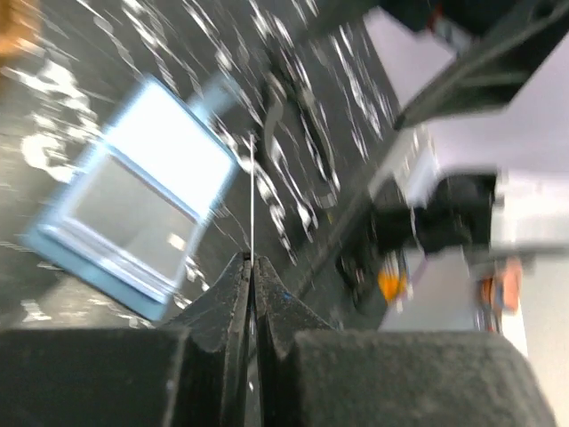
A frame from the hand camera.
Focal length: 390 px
> Please tell me the depth of pixel (68, 206) as seen from the camera. (in mm) Roughly is fine. Say it as you would aloud.
two hundred twenty-two millimetres
> So how far is pixel (405, 100) from the thin credit card at (252, 178) (mm)? Roughly is fine. Say it as you would aloud.
four hundred thirty-eight millimetres
> Tell me the distance between pixel (544, 87) and pixel (241, 37). (in mm) Roughly is fine. Say it as you would aloud.
four hundred seventy millimetres
